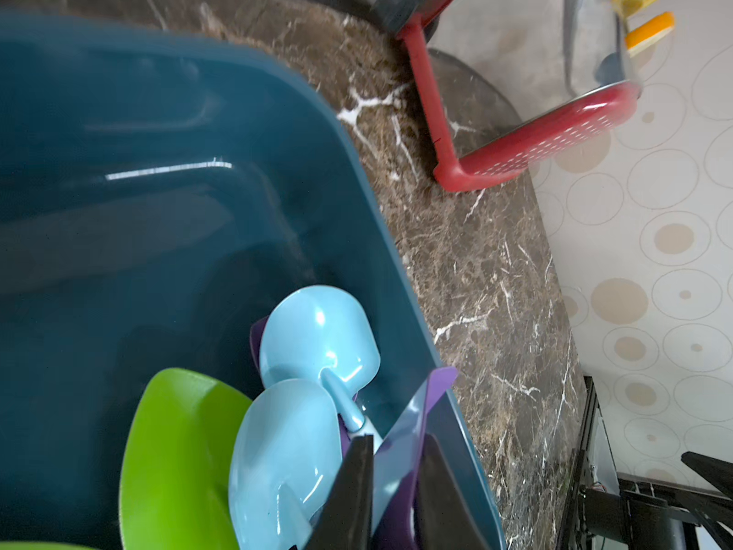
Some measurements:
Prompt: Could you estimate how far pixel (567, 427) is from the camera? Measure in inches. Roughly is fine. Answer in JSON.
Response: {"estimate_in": 22}

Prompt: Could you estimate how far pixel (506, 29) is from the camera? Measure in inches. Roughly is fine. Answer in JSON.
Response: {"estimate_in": 10}

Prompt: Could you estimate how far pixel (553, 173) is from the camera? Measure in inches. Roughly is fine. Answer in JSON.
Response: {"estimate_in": 26}

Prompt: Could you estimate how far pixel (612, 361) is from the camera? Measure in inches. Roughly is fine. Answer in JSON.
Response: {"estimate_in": 27}

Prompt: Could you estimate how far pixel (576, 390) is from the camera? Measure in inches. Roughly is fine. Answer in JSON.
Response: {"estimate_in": 25}

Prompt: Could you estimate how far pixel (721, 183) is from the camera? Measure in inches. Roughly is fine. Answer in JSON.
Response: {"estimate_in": 19}

